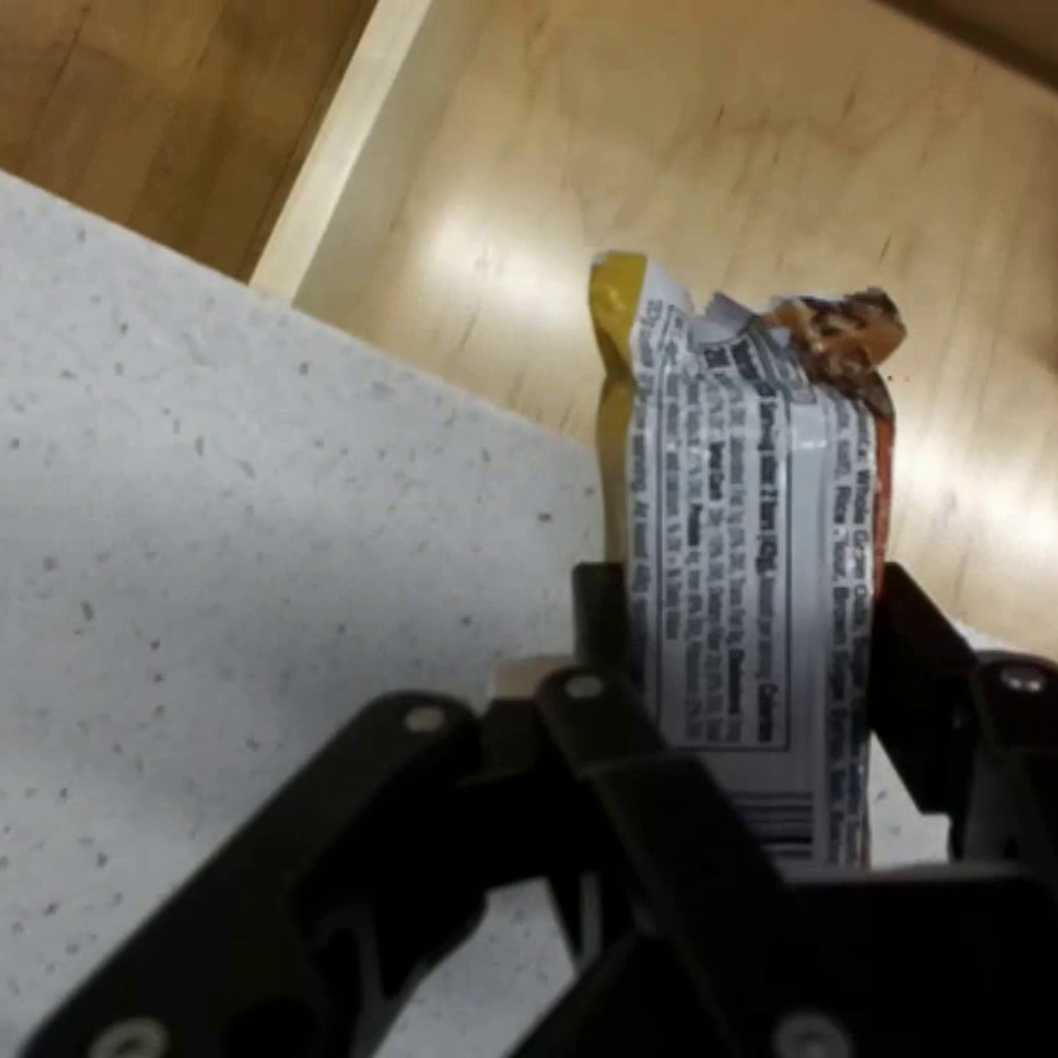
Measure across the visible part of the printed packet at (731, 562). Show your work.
Actual size: about 3.8 cm
Edges: (610, 554), (879, 573)
Apparent size = sqrt((879 - 610)^2 + (573 - 554)^2) = 270 px
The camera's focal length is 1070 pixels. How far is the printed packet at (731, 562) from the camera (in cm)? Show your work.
Distance = focal length * actual size / apparent size = 1070 * 3.8 / 270 = 15.1 cm
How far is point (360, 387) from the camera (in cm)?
22.2
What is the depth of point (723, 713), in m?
0.154
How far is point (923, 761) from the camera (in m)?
0.141
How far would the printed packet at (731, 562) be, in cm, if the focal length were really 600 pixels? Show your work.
Distance = focal length * actual size / apparent size = 600 * 3.8 / 270 = 8.4 cm
